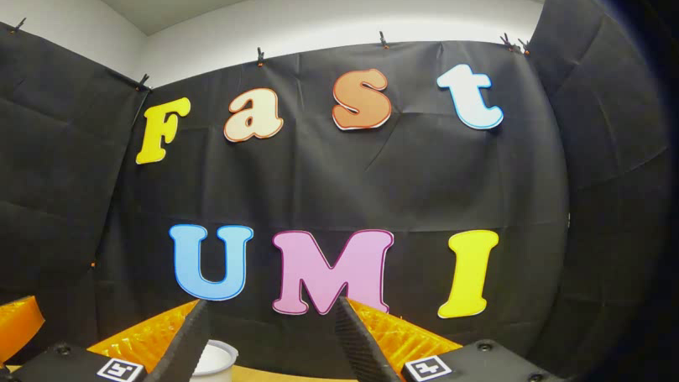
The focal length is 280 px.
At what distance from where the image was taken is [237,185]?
0.863 meters

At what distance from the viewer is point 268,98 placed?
3.047 ft

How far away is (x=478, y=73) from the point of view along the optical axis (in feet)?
2.856

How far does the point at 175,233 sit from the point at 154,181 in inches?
11.15

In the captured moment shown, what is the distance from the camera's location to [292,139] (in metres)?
0.875

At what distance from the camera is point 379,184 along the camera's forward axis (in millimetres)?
818

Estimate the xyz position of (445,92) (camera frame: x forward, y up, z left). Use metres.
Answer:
(0.870, 0.388, -0.404)

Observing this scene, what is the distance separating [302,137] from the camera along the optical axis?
877mm

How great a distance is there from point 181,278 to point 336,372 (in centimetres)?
66.7

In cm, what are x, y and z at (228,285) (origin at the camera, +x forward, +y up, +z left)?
(78.5, -36.3, 34.9)

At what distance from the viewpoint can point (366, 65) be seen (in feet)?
3.054

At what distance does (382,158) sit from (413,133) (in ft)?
0.482

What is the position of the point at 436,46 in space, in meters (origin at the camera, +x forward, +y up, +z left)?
(0.926, 0.656, -0.446)

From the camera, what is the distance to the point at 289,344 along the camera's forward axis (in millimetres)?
726

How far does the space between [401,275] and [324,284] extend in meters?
0.231

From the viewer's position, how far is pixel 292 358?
2.342ft

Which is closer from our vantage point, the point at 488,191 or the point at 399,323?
the point at 399,323

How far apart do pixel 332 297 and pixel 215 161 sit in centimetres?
66.8

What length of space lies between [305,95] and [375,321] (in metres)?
0.941

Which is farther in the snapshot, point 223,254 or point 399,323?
point 223,254
